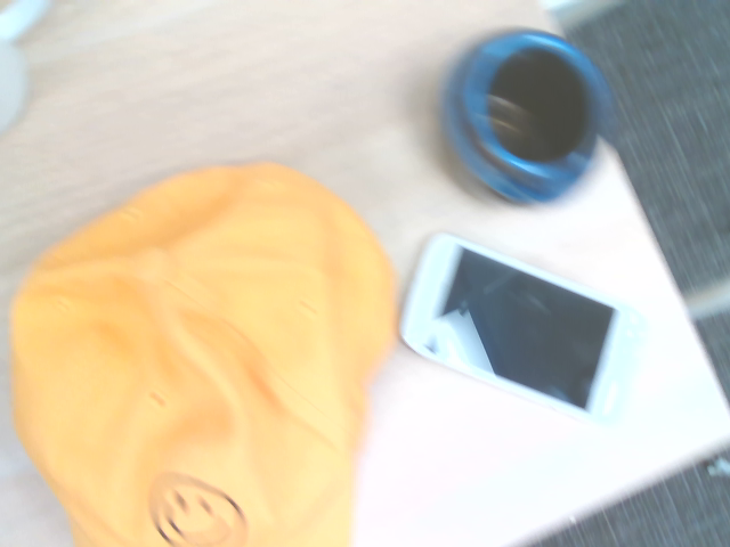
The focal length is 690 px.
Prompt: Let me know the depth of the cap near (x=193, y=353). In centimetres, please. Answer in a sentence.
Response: Seen from the camera, the cap near (x=193, y=353) lies at a depth of 29.3 centimetres.

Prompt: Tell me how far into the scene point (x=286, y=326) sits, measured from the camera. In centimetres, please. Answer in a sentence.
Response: Point (x=286, y=326) appears at a camera distance of 31.0 centimetres.

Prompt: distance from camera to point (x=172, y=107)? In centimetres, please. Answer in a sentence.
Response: The camera is separated from point (x=172, y=107) by 38.5 centimetres.

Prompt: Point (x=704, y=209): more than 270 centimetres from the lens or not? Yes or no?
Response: No

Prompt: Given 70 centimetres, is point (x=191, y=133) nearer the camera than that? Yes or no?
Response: Yes

